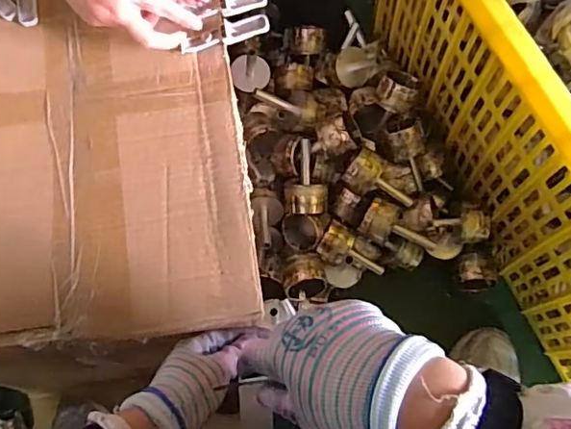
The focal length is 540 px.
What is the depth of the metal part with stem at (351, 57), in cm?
87.2
